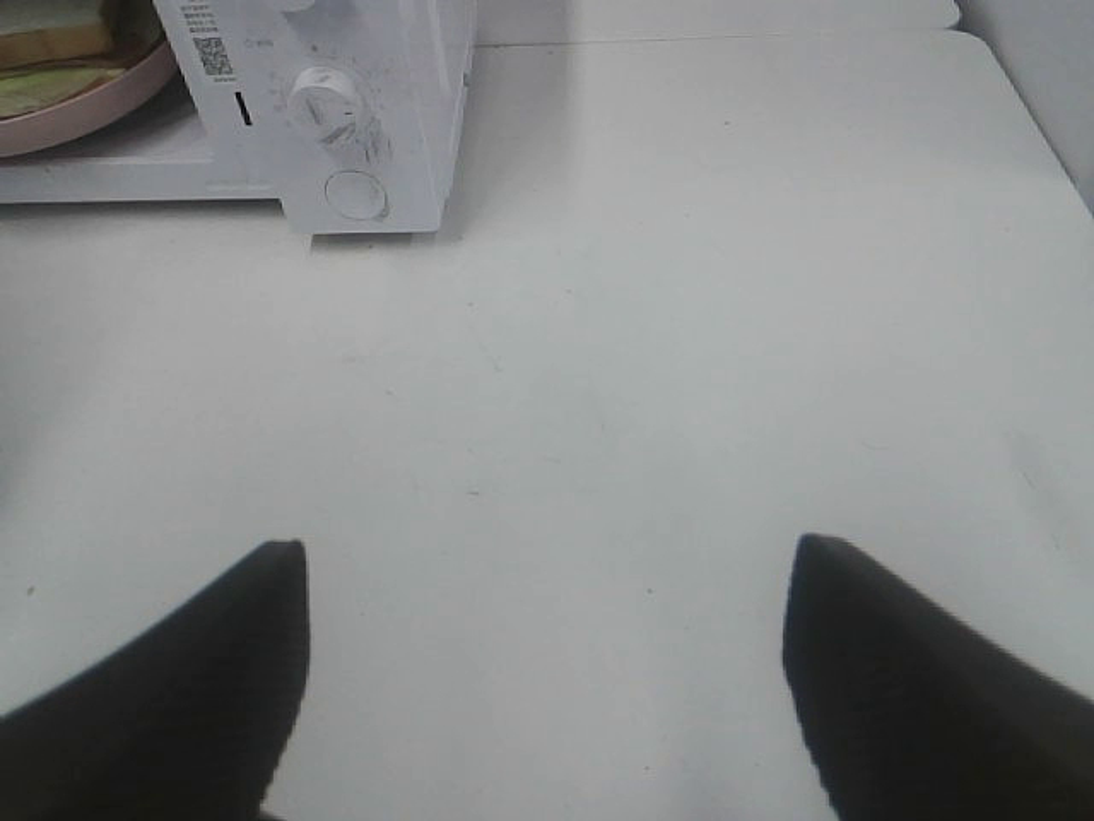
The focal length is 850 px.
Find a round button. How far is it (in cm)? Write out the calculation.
Position in the image: (354, 195)
Edge pixels: (327, 195), (387, 195)
Size in the image = 387 - 327 = 60 px
True size ~ 3.5 cm
Depth = focal length * true size / size in the image = 850 * 3.5 / 60 = 49.6 cm
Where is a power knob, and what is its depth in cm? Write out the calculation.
Position in the image: (325, 98)
Edge pixels: (310, 136), (342, 72)
Size in the image = sqrt((342 - 310)**2 + (136 - 72)**2) = 72 px
True size ~ 3.7 cm
Depth = focal length * true size / size in the image = 850 * 3.7 / 72 = 43.7 cm
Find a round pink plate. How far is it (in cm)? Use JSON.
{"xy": [52, 127], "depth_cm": 50.1}
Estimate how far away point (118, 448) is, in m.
0.45
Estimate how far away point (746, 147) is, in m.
0.59
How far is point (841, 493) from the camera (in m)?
0.41
